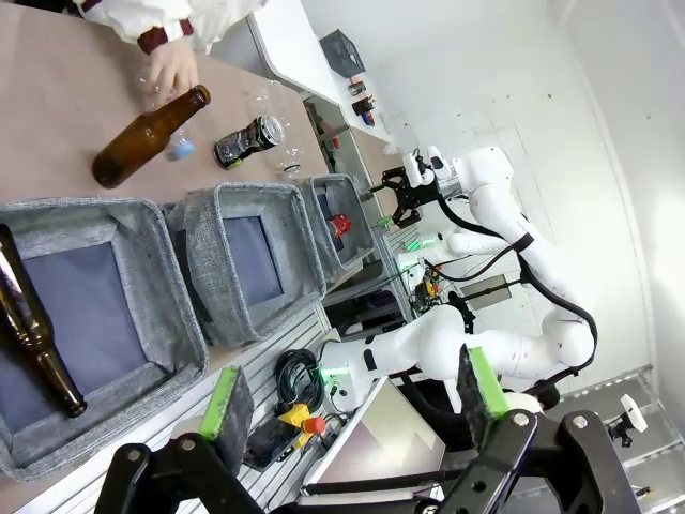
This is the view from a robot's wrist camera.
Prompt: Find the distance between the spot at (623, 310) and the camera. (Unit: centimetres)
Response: 302 centimeters.

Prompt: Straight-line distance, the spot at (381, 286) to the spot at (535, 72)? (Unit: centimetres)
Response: 243 centimeters.

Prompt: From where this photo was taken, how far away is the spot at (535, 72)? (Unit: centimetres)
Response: 281 centimeters.

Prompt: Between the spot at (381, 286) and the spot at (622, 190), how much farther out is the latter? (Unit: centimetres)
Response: 65 centimeters.

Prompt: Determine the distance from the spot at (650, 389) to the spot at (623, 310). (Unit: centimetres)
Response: 90 centimeters.

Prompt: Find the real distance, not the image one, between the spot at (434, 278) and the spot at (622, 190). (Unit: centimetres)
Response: 203 centimeters.

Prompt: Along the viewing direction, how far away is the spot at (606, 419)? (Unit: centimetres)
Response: 285 centimeters.

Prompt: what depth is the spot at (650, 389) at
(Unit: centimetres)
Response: 284 centimeters.

